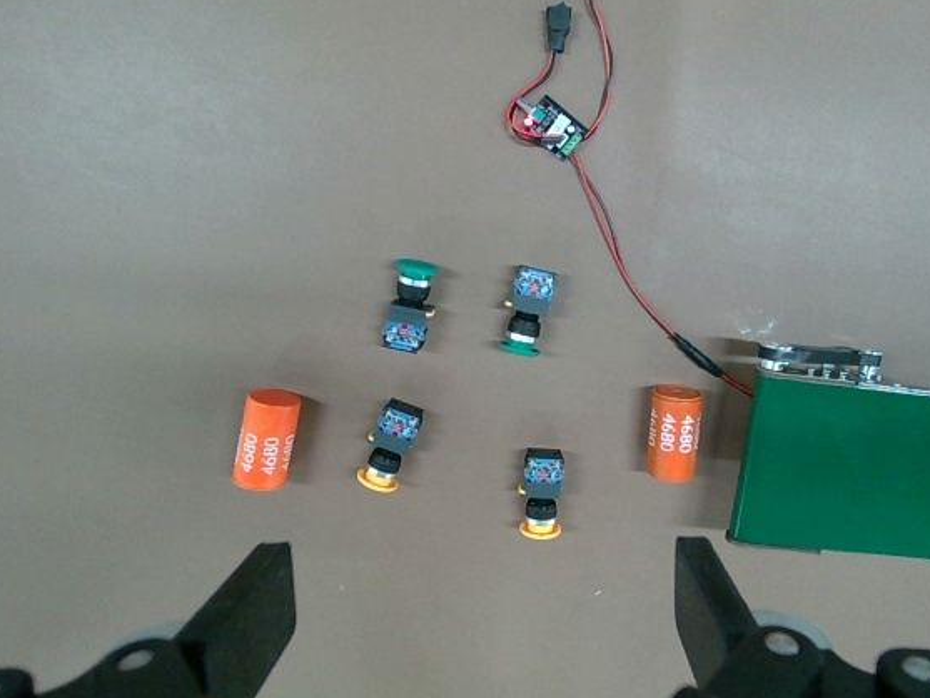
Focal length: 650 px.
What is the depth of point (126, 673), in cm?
9.9
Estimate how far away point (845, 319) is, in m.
0.61
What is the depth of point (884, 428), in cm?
55.2
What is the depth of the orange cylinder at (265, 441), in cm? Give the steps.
Physical span ≈ 8.9 cm
Endpoints: (256, 489), (276, 389)
Apparent span = √((276 − 256)² + (489 − 389)²) = 102 px
Distance = focal length × physical span / apparent span = 650 × 8.9 / 102 = 56.7 cm
